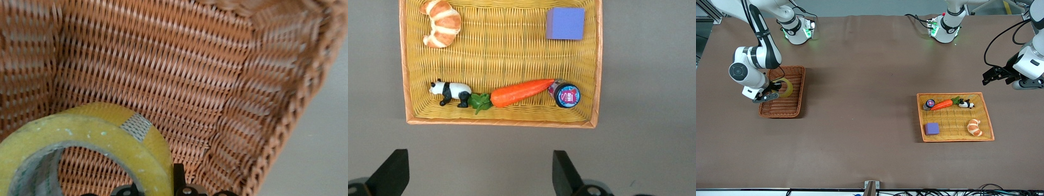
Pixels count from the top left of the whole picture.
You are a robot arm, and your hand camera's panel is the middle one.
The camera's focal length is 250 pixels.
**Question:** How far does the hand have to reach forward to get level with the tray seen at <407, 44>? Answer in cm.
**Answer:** 33.5 cm.

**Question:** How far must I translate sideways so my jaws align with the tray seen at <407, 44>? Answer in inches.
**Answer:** Left by 6.6 in.

